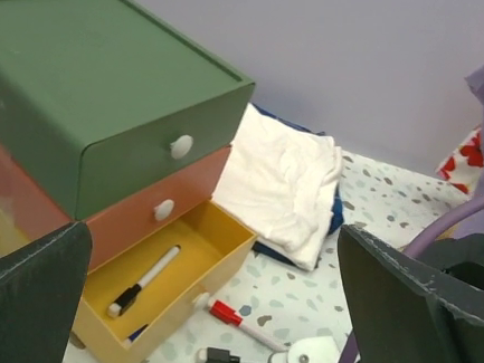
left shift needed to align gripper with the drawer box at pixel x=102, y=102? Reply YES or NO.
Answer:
YES
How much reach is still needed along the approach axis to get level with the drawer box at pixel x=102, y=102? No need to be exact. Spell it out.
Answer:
fifteen centimetres
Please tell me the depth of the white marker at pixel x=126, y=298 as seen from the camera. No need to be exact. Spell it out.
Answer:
forty-one centimetres
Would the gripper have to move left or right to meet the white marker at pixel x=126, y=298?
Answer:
left
